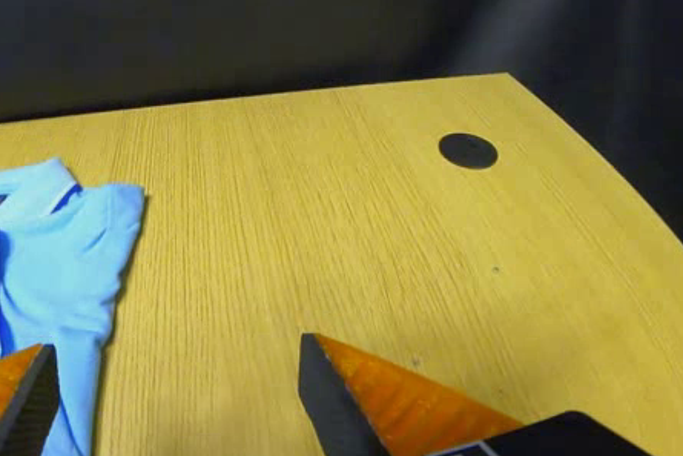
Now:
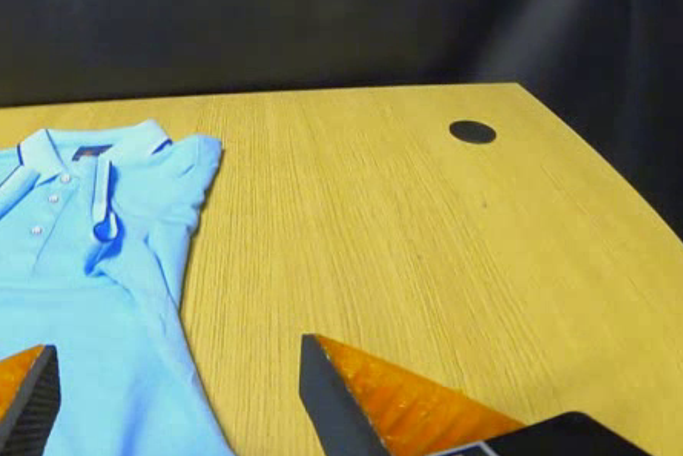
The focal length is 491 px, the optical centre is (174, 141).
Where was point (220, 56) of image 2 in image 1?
[139, 60]
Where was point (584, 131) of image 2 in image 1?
[573, 120]
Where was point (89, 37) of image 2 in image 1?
out of view
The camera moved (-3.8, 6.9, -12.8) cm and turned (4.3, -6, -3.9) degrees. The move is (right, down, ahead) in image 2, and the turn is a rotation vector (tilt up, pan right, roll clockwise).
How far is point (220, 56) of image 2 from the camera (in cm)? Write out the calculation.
In image 1: (139, 60)
Lens distortion: too large to triangulate
Depth ≈ 62.7 cm
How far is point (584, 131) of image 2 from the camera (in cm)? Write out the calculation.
In image 1: (573, 120)
Lens distortion: too large to triangulate
Depth ≈ 64.3 cm
